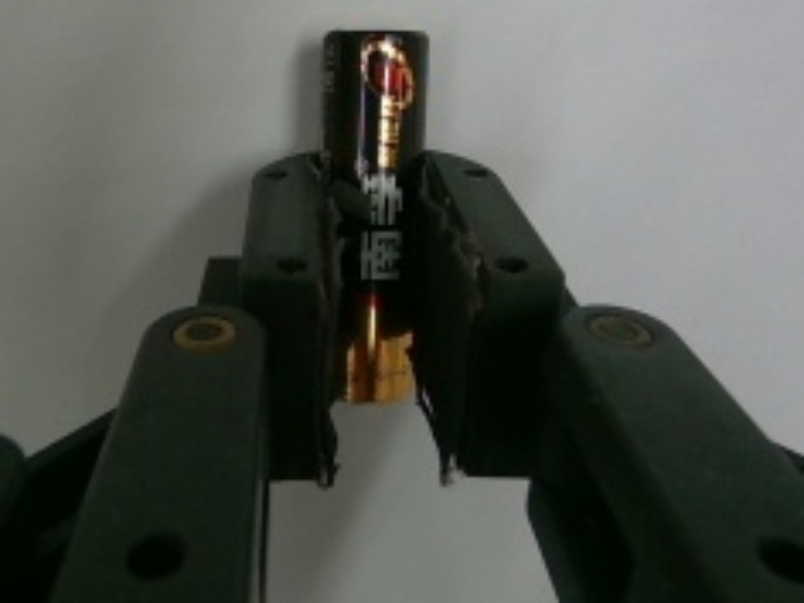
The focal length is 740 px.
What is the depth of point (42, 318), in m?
0.113
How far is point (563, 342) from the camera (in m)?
0.066
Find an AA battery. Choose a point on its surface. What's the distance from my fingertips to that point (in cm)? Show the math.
Where the fingertips would meet: pixel (362, 243), depth ~ 11.4 cm
AA battery: pixel (376, 59), depth ~ 8.5 cm
Forward = object depth - fingertip depth = 8.5 - 11.4 = -2.9 cm
Right of the fingertips ~ -0.1 cm
Down from the fingertips ~ -2.3 cm
Distance = sqrt(forward**2 + right**2 + down**2) = sqrt((-2.9)**2 + (-0.1)**2 + (-2.3)**2) = 3.7 cm
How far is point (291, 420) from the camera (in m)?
0.074
